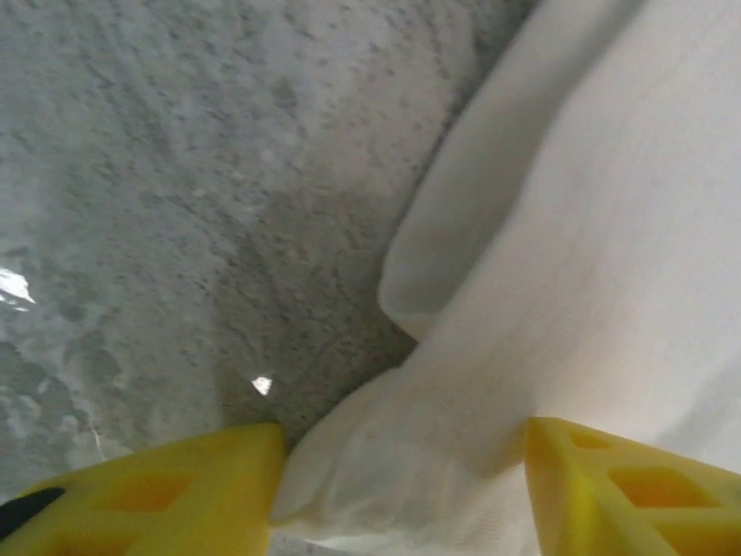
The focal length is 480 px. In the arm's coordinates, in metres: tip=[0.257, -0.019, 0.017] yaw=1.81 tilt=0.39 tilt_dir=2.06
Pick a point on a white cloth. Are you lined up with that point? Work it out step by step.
White cloth: pixel (582, 269)
Going straight down, the gripper lands at: (402, 444)
Offset right in the picture ≈ 0.040 m
Offset up in the picture ≈ 0.032 m
Picture right, in the arm's axes = (cos(yaw), sin(yaw)) = (cos(1.81), sin(1.81)) = (-0.237, 0.972)
Picture up, in the arm's axes = (-sin(yaw), cos(yaw)) = (-0.972, -0.237)
Move = offset right × picture right + offset up × picture up = 0.040 × (-0.237, 0.972) + 0.032 × (-0.972, -0.237) = (-0.041, 0.031) m
Target = tip + move = (0.257, -0.019) + (-0.041, 0.031) = (0.216, 0.012) m
Distance to move = √((-0.041)² + 0.031²) = 0.051 m
Lined up (within 0.02 m)? 0.051 ≥ 0.02, so no
